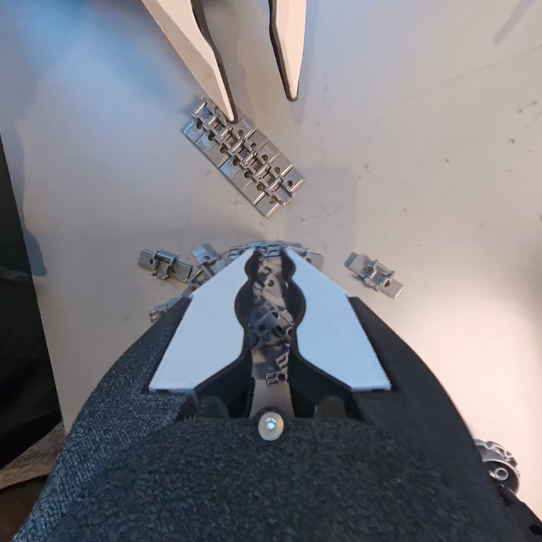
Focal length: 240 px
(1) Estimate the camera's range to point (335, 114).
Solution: Its depth is about 0.163 meters.
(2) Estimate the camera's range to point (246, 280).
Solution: Its depth is about 0.104 meters.
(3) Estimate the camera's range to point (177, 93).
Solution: Its depth is about 0.169 meters.
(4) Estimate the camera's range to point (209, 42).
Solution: Its depth is about 0.105 meters.
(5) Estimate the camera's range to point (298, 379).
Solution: Its depth is about 0.075 meters.
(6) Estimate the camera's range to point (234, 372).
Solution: Its depth is about 0.068 meters.
